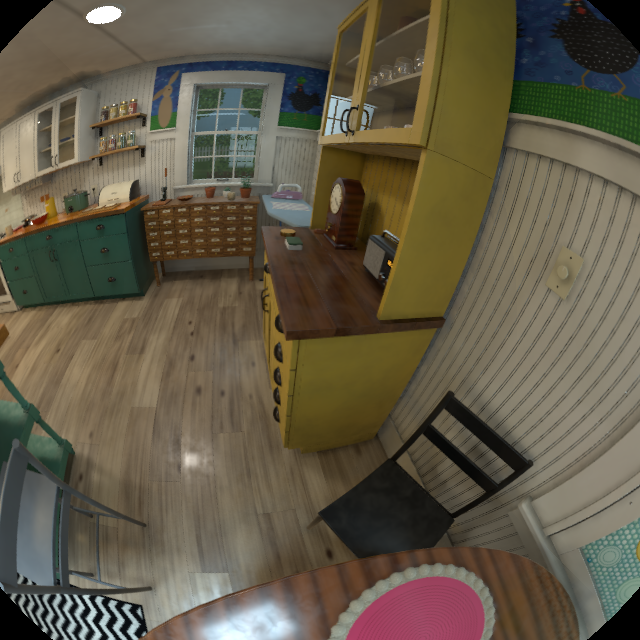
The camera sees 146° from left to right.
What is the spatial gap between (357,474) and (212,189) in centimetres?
251.4

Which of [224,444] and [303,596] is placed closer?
[303,596]

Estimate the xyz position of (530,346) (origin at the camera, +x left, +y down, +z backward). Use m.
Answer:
(-0.577, 0.073, -0.517)

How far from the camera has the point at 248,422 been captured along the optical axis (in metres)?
1.294

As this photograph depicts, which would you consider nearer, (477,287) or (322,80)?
(477,287)

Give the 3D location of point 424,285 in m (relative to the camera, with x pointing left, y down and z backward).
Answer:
(-0.306, -0.101, -0.687)

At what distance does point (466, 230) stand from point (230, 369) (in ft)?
5.010

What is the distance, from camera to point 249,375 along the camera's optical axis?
1570 millimetres

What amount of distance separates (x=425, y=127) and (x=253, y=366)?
62.62 inches

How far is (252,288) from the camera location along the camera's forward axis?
95.87 inches

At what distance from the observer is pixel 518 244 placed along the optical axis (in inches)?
20.81

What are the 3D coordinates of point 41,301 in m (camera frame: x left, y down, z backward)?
(3.046, -0.202, -1.512)

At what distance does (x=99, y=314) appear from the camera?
68.52 inches

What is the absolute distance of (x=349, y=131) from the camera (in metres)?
0.706

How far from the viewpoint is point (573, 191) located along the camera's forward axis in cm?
32.5

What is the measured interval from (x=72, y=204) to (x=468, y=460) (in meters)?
3.311

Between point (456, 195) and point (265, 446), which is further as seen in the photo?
point (265, 446)

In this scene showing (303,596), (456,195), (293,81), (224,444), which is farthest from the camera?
(293,81)

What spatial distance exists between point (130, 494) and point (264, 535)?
0.699 m

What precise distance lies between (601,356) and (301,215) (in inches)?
67.34

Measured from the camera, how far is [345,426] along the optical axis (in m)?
1.103

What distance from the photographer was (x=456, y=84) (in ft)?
1.098

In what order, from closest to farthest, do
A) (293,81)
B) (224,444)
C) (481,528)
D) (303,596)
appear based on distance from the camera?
(303,596)
(481,528)
(224,444)
(293,81)
